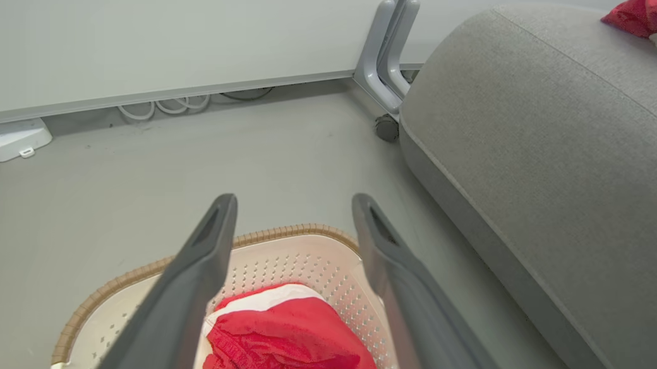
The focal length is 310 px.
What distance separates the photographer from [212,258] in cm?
7.8

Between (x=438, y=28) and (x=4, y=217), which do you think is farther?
(x=438, y=28)

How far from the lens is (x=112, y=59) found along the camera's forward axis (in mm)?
445

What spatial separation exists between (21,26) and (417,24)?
0.746 metres

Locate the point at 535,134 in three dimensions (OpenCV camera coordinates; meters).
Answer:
(0.249, -0.061, 0.386)

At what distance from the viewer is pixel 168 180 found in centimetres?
50.8

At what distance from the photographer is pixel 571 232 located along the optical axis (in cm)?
37.0

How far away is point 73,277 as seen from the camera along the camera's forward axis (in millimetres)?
376

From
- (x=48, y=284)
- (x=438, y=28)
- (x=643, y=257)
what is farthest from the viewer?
(x=438, y=28)

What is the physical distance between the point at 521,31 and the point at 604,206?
0.769 ft

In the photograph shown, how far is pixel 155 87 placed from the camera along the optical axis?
0.516 m

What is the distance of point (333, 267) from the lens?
1.188 ft

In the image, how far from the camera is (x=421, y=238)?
0.569 meters

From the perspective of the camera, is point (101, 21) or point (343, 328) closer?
point (343, 328)

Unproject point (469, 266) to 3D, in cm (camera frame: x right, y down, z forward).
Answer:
(24.4, 14.3, 55.6)

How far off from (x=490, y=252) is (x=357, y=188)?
246 mm

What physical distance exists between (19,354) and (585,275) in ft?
2.138
